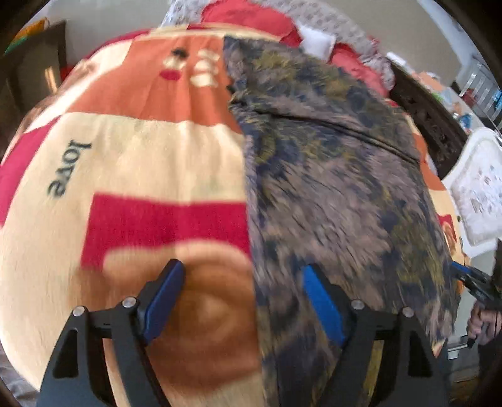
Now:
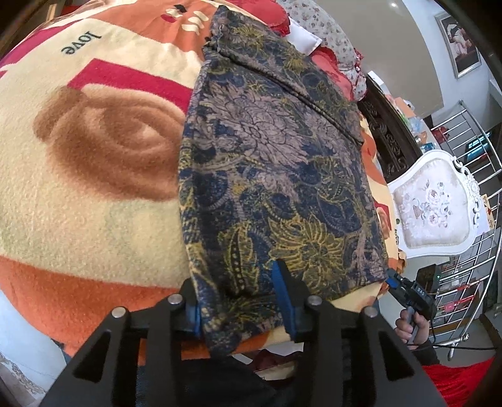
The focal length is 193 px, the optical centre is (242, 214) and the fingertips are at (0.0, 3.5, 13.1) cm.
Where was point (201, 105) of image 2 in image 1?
[266, 239]
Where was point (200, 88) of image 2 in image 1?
[255, 204]
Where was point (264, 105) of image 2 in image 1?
[331, 177]
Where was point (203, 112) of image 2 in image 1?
[272, 251]
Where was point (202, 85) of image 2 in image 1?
[256, 198]
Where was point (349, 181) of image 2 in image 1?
[423, 230]
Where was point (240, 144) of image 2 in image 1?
[322, 272]
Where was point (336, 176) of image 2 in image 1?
[413, 238]
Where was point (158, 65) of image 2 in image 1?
[185, 175]
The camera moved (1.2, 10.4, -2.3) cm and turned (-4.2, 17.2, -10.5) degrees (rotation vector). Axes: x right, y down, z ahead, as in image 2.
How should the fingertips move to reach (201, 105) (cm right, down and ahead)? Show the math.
Match in image 1: (266, 239)
Lens distortion: too large to triangulate
Estimated depth ≈ 15.3 cm
Right of the camera ≈ -3.8 cm
Down from the camera ≈ -10.0 cm
Offset = (right, down, depth) − fingertips = (-3.8, -10.0, 15.3) − (0.0, 3.5, 13.1) = (-3.8, -13.5, 2.2) cm
Between the fingers? no
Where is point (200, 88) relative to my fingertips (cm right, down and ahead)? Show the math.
Match in image 1: (255, 204)
Lens distortion: too large to triangulate
Estimated depth ≈ 15.6 cm
Right of the camera ≈ -4.2 cm
Down from the camera ≈ -12.4 cm
Offset = (right, down, depth) − fingertips = (-4.2, -12.4, 15.6) − (0.0, 3.5, 13.1) = (-4.2, -15.9, 2.5) cm
Between the fingers? no
